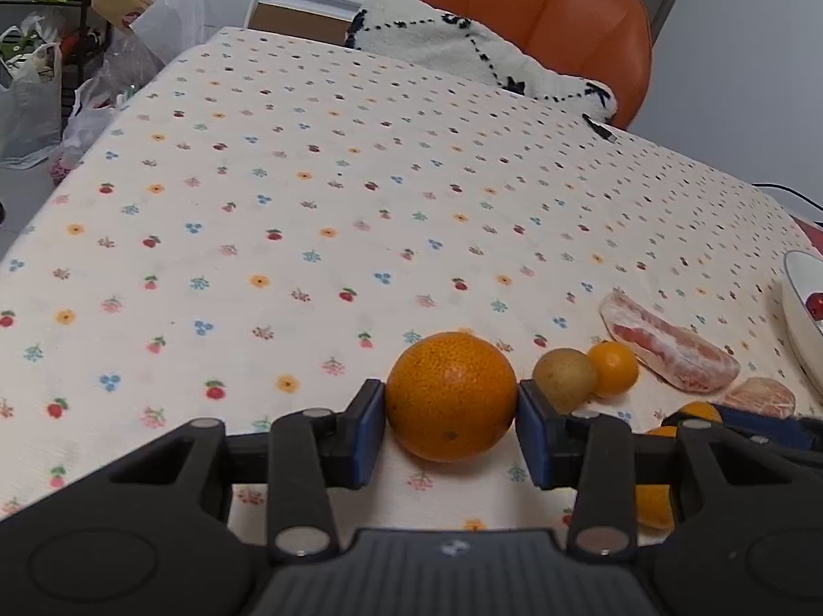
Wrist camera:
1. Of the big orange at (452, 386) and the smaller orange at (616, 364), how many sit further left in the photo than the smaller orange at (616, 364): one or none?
one
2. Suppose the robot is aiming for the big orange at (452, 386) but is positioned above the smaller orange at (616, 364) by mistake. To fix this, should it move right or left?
left
